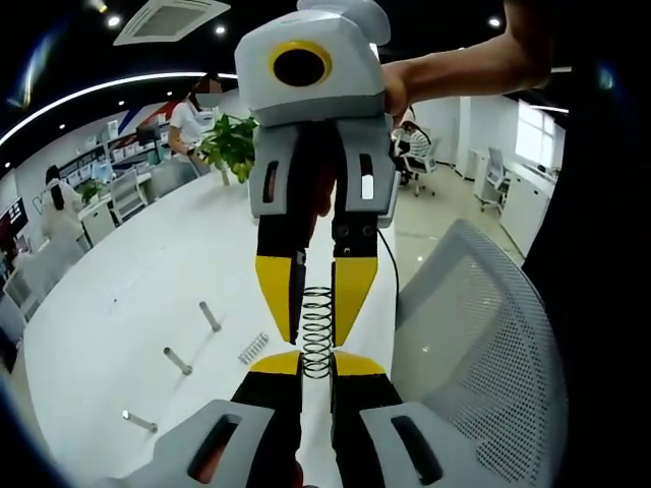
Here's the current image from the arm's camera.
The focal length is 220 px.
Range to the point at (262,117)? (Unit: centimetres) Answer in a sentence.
The camera is separated from the point at (262,117) by 10.4 centimetres.
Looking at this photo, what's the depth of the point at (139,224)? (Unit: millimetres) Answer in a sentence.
The point at (139,224) lies at roughly 677 millimetres from the camera.
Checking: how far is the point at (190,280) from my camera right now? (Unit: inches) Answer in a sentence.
The depth of the point at (190,280) is 15.2 inches.
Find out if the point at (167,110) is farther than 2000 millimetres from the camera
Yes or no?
Yes.
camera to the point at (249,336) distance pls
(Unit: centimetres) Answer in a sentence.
The camera is separated from the point at (249,336) by 28.4 centimetres.
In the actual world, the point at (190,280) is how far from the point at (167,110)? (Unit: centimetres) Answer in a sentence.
The vector from the point at (190,280) to the point at (167,110) has a length of 641.4 centimetres.
